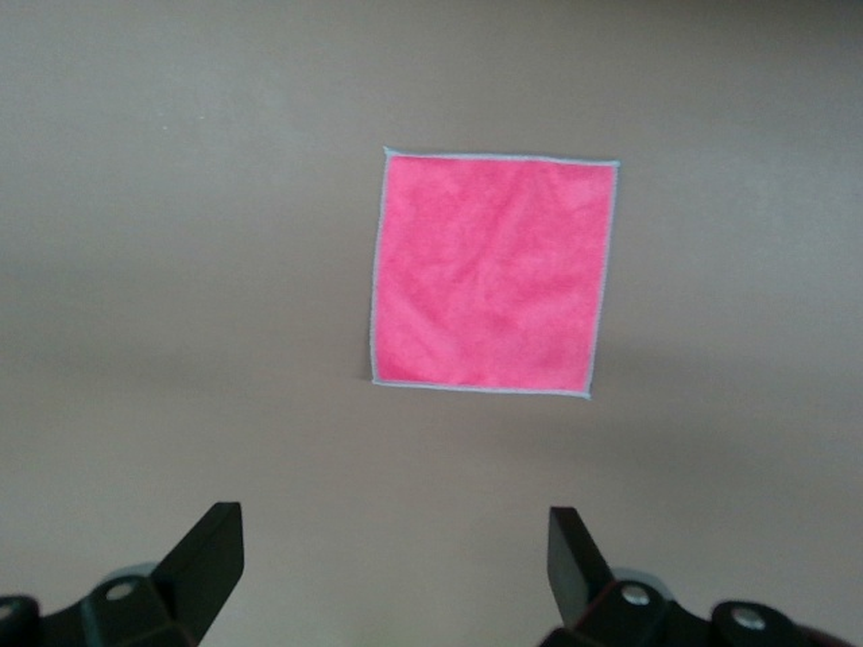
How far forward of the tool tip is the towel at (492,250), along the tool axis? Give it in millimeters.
371 mm
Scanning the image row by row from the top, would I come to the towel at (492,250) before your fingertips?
yes
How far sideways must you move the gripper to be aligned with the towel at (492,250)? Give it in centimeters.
right by 7.2 cm
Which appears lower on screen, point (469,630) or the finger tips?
point (469,630)
